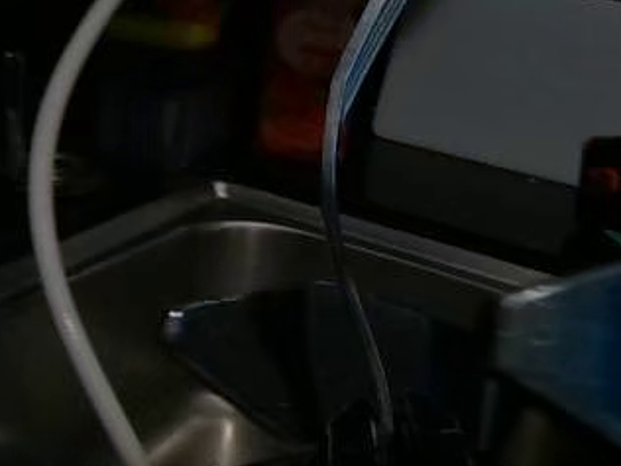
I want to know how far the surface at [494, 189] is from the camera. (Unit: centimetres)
77.2 centimetres
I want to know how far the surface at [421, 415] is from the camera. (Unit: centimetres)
9.2 centimetres
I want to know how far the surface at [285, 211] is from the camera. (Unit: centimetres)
67.9 centimetres
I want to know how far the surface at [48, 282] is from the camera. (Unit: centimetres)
32.8 centimetres
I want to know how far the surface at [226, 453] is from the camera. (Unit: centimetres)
63.2 centimetres
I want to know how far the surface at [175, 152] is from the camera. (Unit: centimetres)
68.5 centimetres
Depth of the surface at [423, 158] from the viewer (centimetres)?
83.4 centimetres
